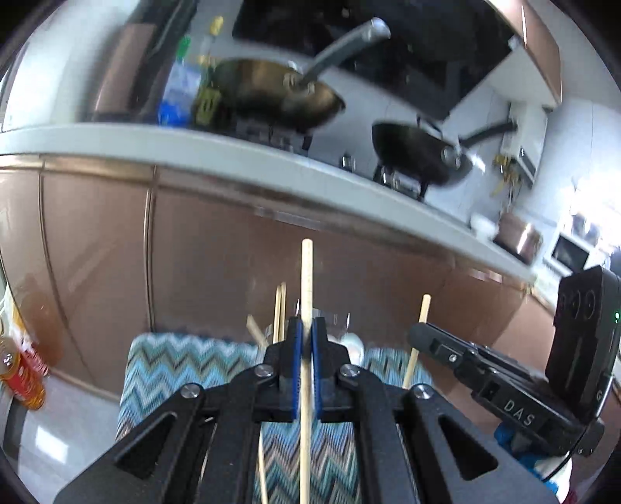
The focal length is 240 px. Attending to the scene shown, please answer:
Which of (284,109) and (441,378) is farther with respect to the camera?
(441,378)

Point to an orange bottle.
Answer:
(19, 372)

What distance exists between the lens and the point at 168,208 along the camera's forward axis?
0.913 feet

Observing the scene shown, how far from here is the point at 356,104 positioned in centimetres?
75.0

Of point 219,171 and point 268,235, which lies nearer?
point 219,171

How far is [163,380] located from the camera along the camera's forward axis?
0.286 m

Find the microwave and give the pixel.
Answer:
(569,254)

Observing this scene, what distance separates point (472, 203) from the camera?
41.94 inches

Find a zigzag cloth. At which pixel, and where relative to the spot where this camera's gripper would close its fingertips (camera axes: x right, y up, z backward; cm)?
(175, 361), offset (-22.0, -13.2, -19.7)

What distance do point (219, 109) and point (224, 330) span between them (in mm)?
645

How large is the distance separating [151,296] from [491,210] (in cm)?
163.4

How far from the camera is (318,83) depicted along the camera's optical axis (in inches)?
13.88

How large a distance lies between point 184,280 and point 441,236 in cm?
44.2

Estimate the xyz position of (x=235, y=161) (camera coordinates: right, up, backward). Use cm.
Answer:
(-8.7, 12.1, -26.3)

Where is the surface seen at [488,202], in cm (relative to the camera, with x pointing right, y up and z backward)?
(107.6, 34.8, -108.5)

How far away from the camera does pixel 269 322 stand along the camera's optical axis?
0.410 m

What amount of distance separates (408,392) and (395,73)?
967 millimetres

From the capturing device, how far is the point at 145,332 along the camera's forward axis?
369 mm

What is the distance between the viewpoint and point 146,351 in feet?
1.027

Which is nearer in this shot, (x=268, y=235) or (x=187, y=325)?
(x=268, y=235)
